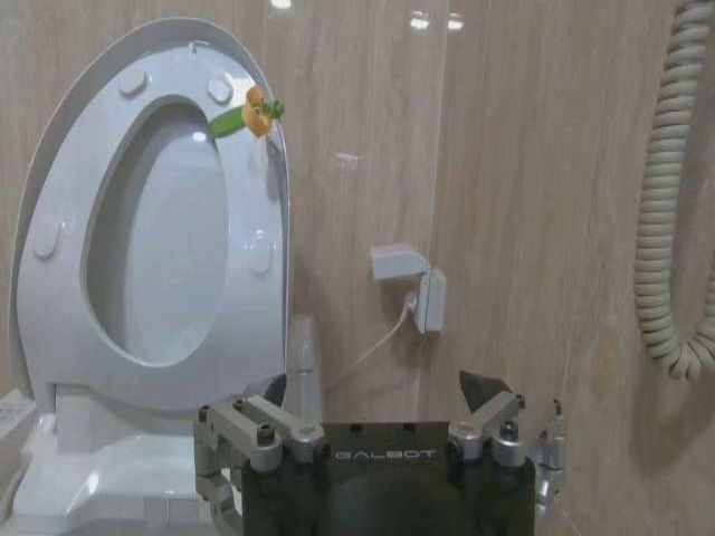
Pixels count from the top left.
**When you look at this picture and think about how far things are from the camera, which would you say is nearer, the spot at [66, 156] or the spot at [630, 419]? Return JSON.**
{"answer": "spot at [630, 419]"}

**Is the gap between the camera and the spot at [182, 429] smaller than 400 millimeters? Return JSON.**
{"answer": false}

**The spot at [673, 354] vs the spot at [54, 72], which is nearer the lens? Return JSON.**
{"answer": "spot at [673, 354]"}

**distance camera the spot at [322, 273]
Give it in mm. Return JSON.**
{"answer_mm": 836}

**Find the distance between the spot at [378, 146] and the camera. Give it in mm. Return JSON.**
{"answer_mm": 815}

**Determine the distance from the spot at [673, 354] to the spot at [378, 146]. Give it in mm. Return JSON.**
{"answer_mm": 654}

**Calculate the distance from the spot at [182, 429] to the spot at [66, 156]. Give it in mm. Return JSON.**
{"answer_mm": 351}

